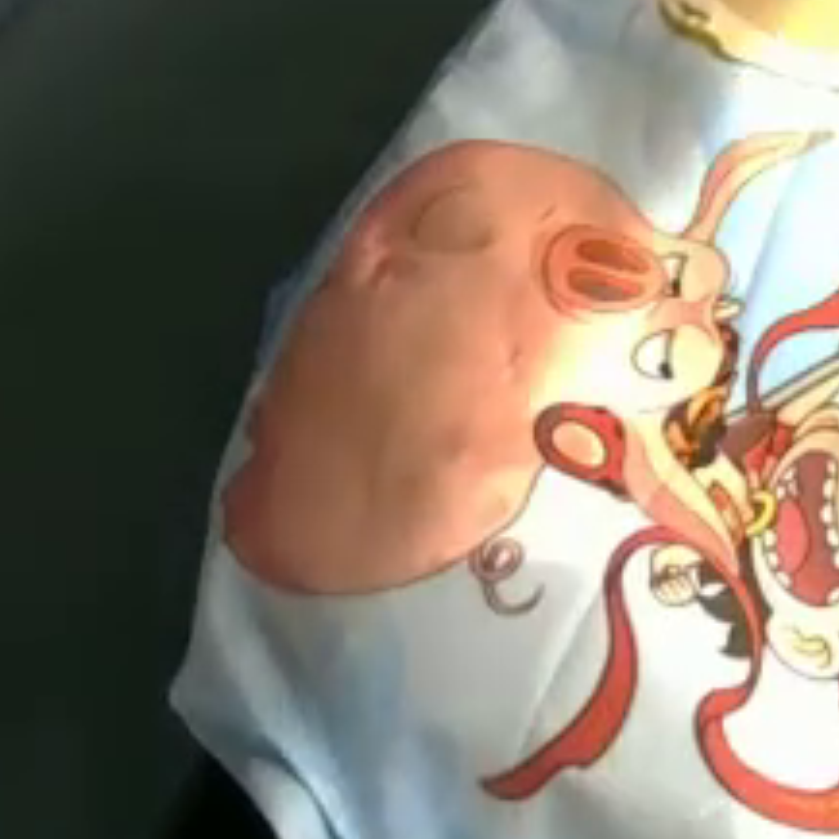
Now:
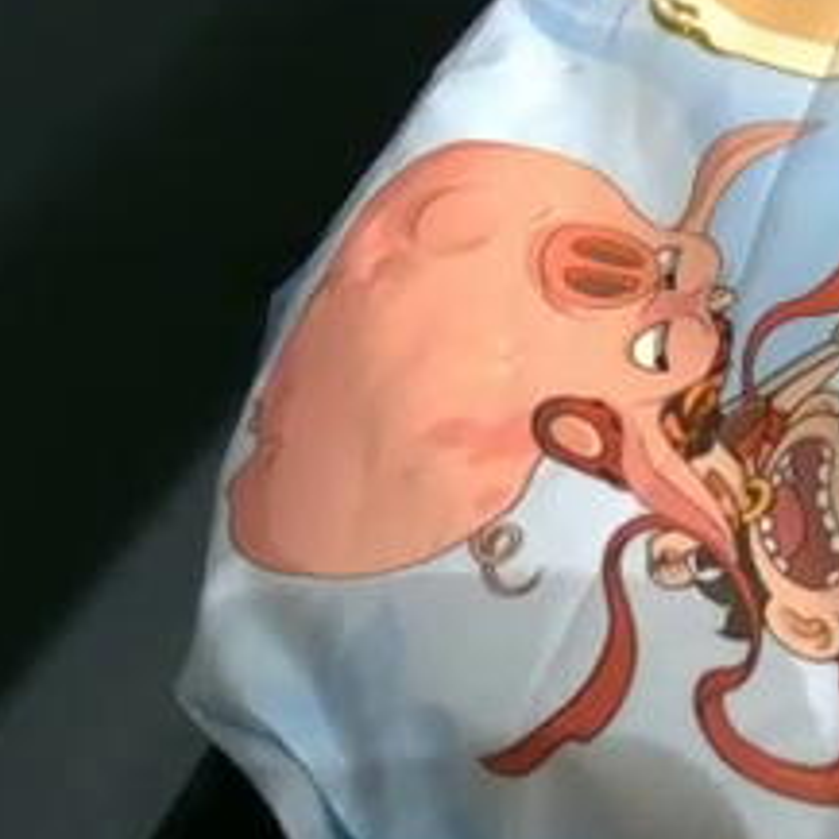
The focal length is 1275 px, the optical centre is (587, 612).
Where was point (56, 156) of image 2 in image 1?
[178, 263]
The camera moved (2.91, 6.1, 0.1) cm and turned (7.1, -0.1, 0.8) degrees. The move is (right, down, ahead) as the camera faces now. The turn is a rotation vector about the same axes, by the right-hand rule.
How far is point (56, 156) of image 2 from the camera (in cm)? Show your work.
Same point in image 1: (178, 263)
Lens distortion: small
With the camera's turn undone = (178, 263) rotated by (-7.1, 0.1, -0.8) degrees = (187, 434)
Parallax in y = 434 - 156 = 278 px
Pixels from centre = 434 - 612 = -178 px
Depth = (focal length * move down - pixels from centre * move ahead) / parallax = (1275 * 6.1 - (-178) * 0.1) / 278 = (7777.5 - (-17.8)) / 278 = 7795.3 / 278 = 28.0 cm
